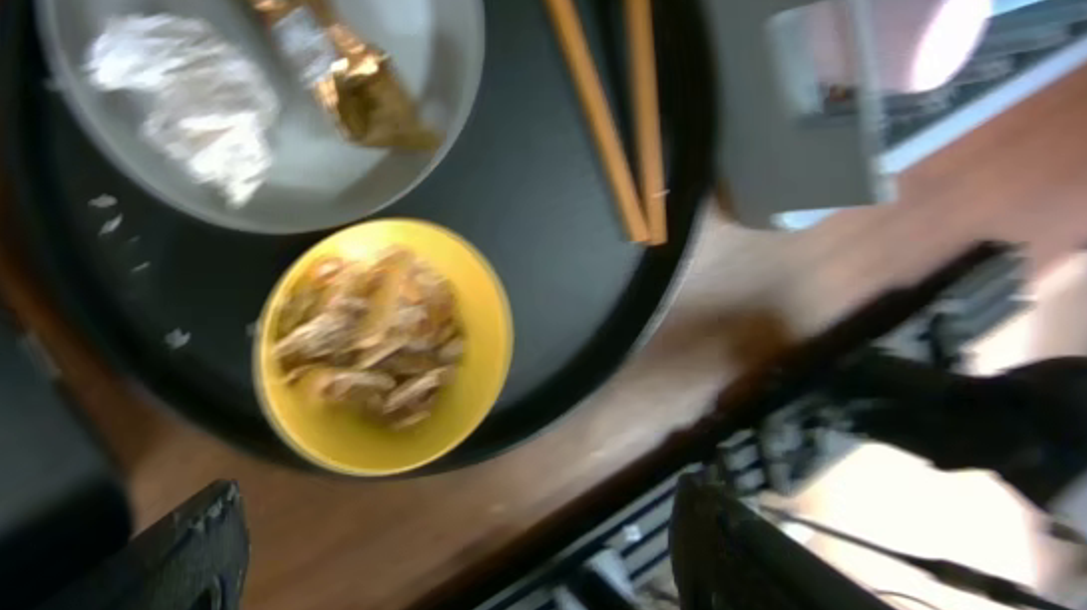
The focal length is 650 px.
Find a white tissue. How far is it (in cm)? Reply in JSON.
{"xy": [184, 84], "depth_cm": 26.1}
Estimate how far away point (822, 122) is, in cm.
34.4
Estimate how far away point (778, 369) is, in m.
0.47
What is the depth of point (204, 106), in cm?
26.0
